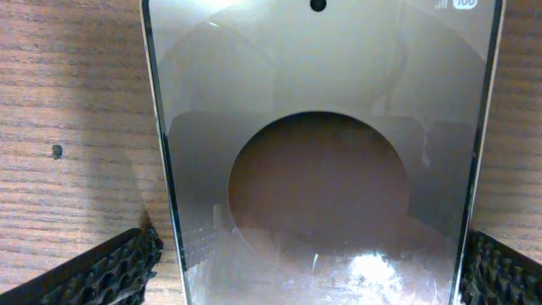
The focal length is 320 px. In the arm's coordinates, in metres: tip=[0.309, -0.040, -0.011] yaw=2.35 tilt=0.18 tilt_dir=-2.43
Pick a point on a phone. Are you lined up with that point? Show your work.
Phone: at (322, 74)
Going straight down, the gripper lands at: (303, 248)
Offset right in the image ≈ 0.003 m
Offset up in the image ≈ 0.052 m
Image right, in the arm's axes = (cos(yaw), sin(yaw)) = (cos(2.35), sin(2.35)) = (-0.703, 0.711)
Image up, in the arm's axes = (-sin(yaw), cos(yaw)) = (-0.711, -0.703)
Move = offset right × image right + offset up × image up = 0.003 × (-0.703, 0.711) + 0.052 × (-0.711, -0.703) = (-0.039, -0.034) m
Goal = tip + move = (0.309, -0.040) + (-0.039, -0.034) = (0.270, -0.074) m
Distance to move = √((-0.039)² + (-0.034)²) = 0.052 m
Lined up (within 0.02 m)? 0.052 ≥ 0.02, so no
